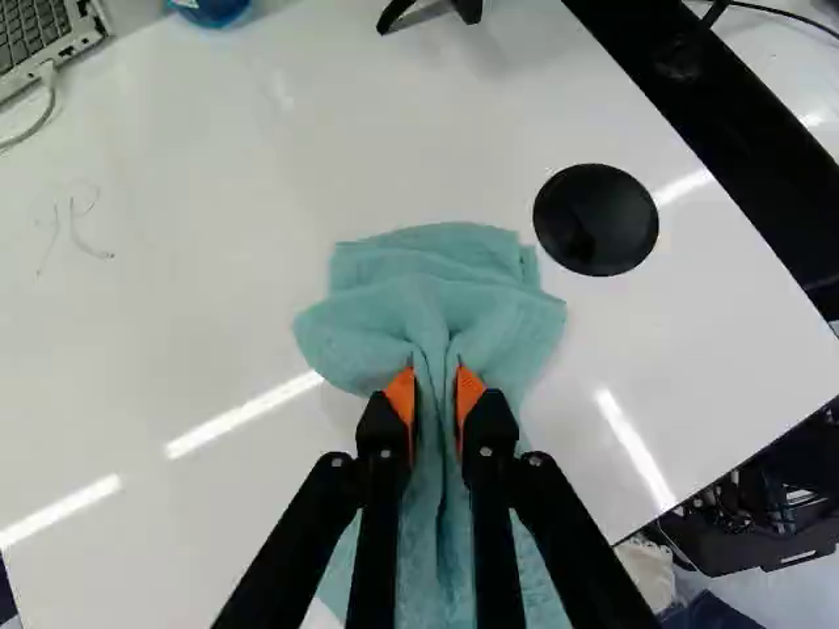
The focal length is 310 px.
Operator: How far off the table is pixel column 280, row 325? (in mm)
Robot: It's 0 millimeters up.
